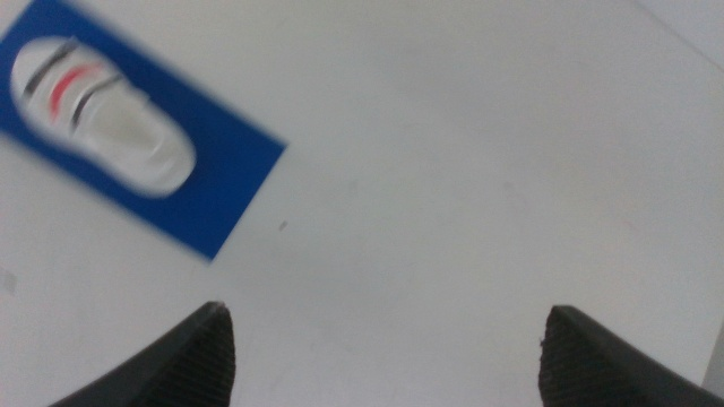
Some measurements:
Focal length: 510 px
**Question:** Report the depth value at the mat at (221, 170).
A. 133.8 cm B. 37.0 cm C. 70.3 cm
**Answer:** B. 37.0 cm

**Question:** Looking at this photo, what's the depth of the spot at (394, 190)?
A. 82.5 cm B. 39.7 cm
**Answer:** B. 39.7 cm

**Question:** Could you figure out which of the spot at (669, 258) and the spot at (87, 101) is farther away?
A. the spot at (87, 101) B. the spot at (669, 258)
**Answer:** B. the spot at (669, 258)

